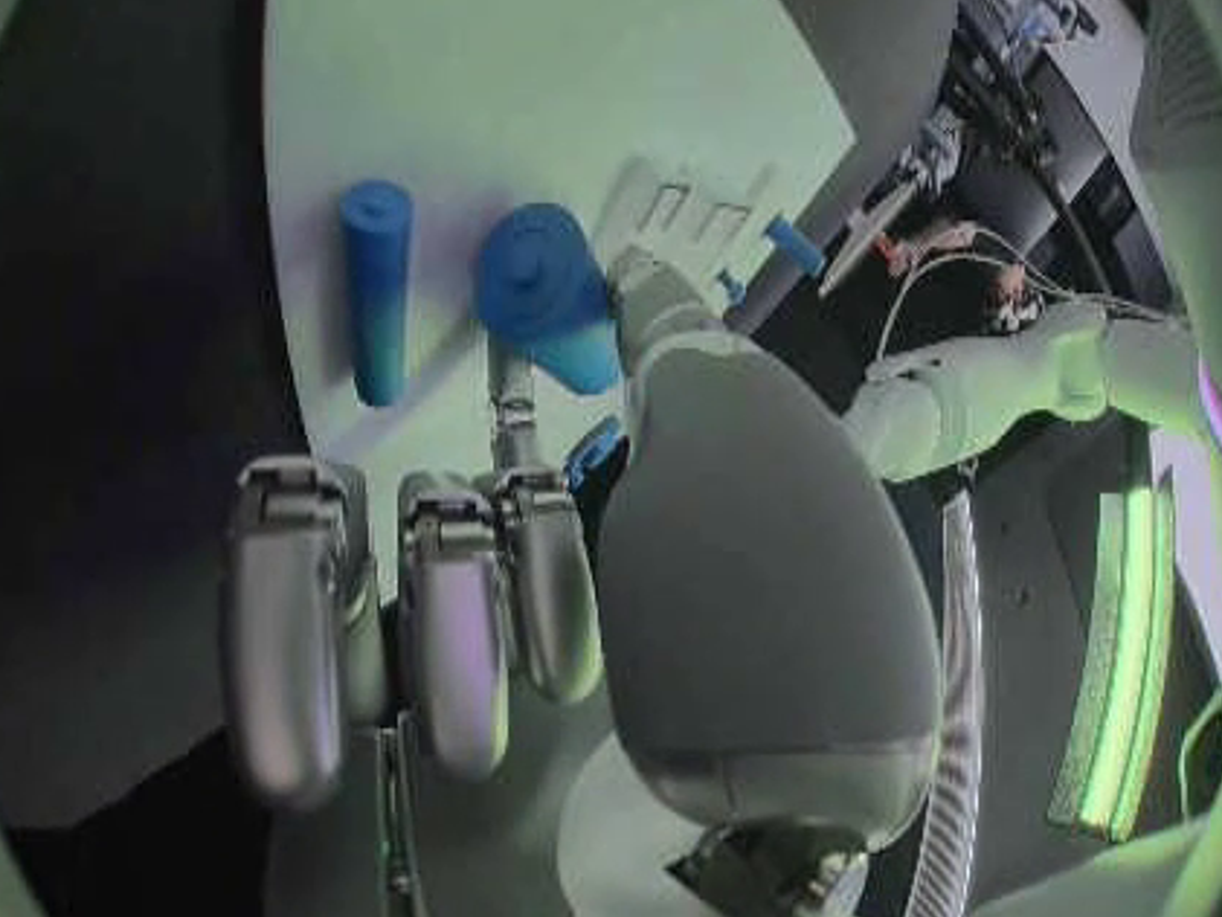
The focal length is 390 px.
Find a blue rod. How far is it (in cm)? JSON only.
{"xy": [375, 288], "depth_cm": 7.1}
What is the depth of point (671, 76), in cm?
10.3
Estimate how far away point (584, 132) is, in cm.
10.0
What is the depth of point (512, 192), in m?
0.101
